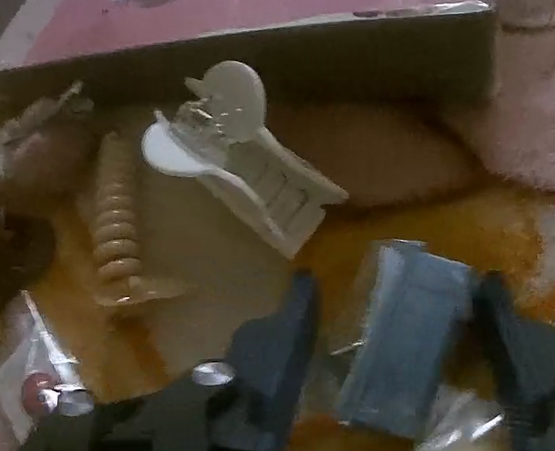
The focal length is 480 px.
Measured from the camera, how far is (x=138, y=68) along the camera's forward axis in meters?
0.167

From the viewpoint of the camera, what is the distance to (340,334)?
124mm

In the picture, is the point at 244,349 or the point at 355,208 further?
the point at 355,208

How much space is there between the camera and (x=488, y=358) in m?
0.091

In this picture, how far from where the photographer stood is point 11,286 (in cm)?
18.4

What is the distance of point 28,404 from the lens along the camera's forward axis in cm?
13.4

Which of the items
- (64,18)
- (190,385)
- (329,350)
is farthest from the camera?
(64,18)

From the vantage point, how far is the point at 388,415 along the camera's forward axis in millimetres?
94

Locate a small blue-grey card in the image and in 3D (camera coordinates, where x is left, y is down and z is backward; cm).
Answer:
[407, 339], at (-2.6, 2.4, -9.5)

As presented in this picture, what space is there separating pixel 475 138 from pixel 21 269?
0.610 feet

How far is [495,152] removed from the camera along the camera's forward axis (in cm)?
13.4

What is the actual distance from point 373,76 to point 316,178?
3.9cm

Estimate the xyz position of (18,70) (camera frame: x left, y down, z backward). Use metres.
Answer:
(0.128, -0.066, -0.194)

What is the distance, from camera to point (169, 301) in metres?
0.154

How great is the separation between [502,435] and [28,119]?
0.204 meters

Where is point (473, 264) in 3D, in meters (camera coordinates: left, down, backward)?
(-0.054, 0.012, -0.123)

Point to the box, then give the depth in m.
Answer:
(300,56), 0.140 m

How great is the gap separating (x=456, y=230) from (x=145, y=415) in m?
0.097

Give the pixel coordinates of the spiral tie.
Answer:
(117, 231)
